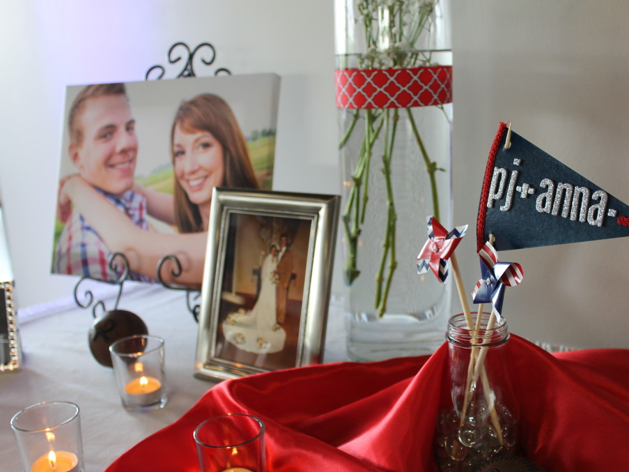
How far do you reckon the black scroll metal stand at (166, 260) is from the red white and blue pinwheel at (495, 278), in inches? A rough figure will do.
21 in.
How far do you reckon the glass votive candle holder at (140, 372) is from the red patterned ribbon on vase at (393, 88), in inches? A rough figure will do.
15 in.
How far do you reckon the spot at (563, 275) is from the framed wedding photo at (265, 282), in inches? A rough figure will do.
12 in.
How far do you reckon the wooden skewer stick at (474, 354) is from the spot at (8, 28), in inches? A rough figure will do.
41 in.
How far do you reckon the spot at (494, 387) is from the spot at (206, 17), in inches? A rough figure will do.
27 in.
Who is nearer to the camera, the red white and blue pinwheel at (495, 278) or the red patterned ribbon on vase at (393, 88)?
The red white and blue pinwheel.
